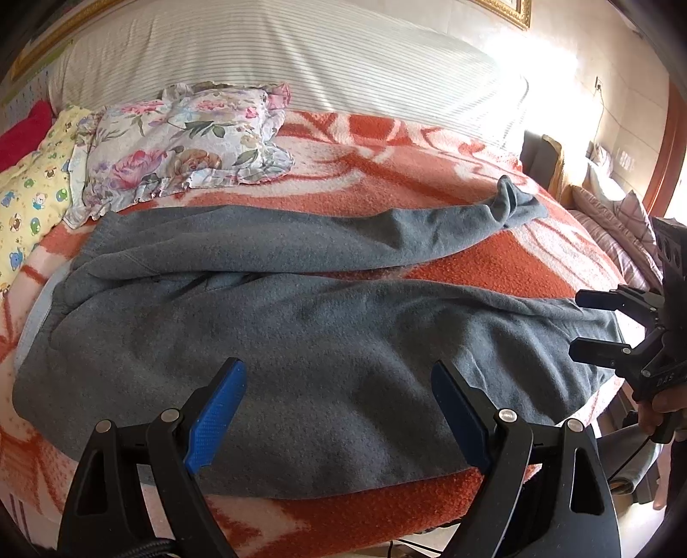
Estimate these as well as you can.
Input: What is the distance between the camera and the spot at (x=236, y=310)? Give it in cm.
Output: 22.4 cm
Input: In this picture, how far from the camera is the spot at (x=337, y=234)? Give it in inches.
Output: 11.8 in
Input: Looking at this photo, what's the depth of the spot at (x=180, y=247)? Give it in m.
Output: 0.219 m
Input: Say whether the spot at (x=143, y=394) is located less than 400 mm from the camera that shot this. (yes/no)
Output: yes
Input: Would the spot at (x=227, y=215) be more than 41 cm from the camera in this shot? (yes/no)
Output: no
